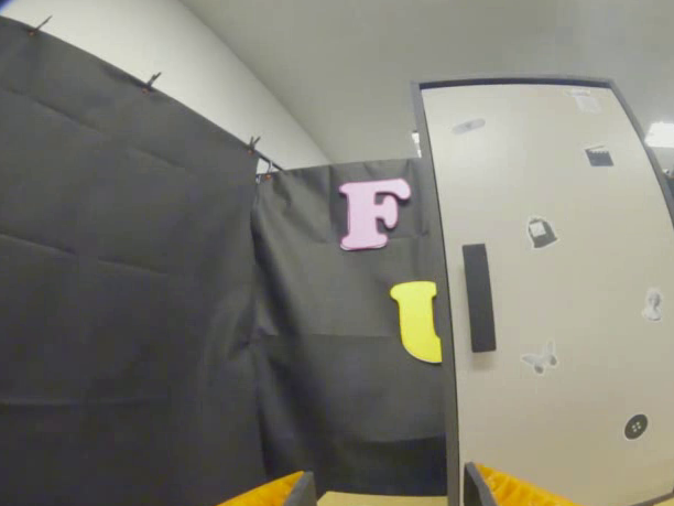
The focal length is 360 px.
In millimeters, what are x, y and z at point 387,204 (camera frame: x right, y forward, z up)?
(207, 1464, 234)

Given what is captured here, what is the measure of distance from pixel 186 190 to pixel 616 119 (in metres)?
1.287

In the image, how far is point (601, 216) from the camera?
1.335 feet

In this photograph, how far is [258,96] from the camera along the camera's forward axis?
259.4cm

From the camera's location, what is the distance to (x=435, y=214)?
504 mm

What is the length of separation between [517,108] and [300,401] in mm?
1127

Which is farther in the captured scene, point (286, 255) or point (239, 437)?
point (286, 255)

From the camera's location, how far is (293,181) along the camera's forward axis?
1.632 metres

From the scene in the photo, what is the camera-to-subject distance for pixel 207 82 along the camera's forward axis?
1.994 meters

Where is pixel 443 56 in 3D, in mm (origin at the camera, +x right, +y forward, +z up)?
(774, 2311, 1798)

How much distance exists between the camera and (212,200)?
1323 mm

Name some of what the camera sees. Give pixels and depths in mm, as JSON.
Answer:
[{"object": "tall pale cabinet door", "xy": [566, 325], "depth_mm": 386}]

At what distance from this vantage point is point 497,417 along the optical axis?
15.02 inches

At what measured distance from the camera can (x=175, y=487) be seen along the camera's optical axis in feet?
2.364

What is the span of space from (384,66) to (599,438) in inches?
118.84

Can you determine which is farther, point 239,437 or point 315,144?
point 315,144

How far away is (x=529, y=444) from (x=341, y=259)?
1.045 m
